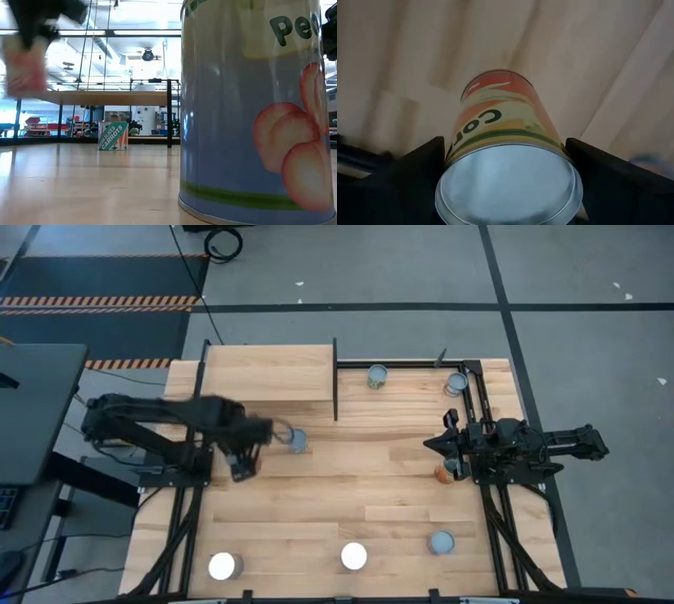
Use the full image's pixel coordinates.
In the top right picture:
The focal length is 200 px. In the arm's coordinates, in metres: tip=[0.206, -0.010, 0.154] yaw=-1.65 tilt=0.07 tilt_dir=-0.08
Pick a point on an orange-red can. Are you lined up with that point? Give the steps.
Orange-red can: at (502, 118)
Going straight down, the gripper lands at: (509, 149)
Offset right in the picture: about -0.005 m
Offset up in the picture: about 0.021 m
Picture right, in the arm's axes = (cos(yaw), sin(yaw)) = (cos(-1.65), sin(-1.65)) = (-0.079, -0.997)
Picture up, in the arm's axes = (-sin(yaw), cos(yaw)) = (0.997, -0.079)
Move = offset right * picture right + offset up * picture up = -0.005 * (-0.079, -0.997) + 0.021 * (0.997, -0.079) = (0.021, 0.003) m
Goal = tip + move = (0.206, -0.010) + (0.021, 0.003) = (0.227, -0.007) m
Distance to move = sqrt(0.021^2 + 0.003^2) = 0.021 m
Lined up (within 0.02 m)? 0.021 >= 0.02, so no
